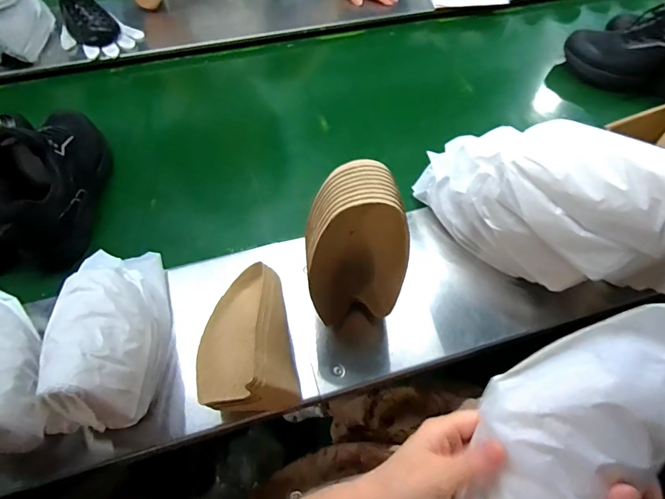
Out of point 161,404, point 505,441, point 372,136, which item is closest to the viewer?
point 505,441

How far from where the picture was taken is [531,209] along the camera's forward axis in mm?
479

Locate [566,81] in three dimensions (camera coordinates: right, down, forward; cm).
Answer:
(50.8, -36.4, 85.0)

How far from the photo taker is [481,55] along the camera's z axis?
1.085 metres

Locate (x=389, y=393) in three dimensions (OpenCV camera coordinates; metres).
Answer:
(0.093, 0.233, 0.638)

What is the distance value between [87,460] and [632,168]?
704 millimetres

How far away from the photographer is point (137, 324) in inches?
17.46

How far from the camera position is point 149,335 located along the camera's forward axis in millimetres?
466

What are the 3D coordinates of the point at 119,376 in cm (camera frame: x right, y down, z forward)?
(-21.2, 12.7, 39.5)

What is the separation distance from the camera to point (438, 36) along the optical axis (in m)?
1.051

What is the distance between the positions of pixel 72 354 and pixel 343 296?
0.978 ft

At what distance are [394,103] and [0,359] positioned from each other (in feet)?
2.481

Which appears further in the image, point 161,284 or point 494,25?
point 494,25

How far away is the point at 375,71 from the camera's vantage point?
879 millimetres

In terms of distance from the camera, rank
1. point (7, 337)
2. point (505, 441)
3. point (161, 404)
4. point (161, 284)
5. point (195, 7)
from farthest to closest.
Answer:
point (195, 7), point (161, 284), point (161, 404), point (7, 337), point (505, 441)

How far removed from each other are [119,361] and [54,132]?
16.68 inches

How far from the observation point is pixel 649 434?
0.255 meters

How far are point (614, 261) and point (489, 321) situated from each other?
0.533 feet

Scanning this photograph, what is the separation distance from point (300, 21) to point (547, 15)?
2.140 feet

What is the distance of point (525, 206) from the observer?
483 mm

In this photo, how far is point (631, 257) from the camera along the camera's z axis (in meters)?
0.450

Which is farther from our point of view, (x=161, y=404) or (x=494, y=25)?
(x=494, y=25)
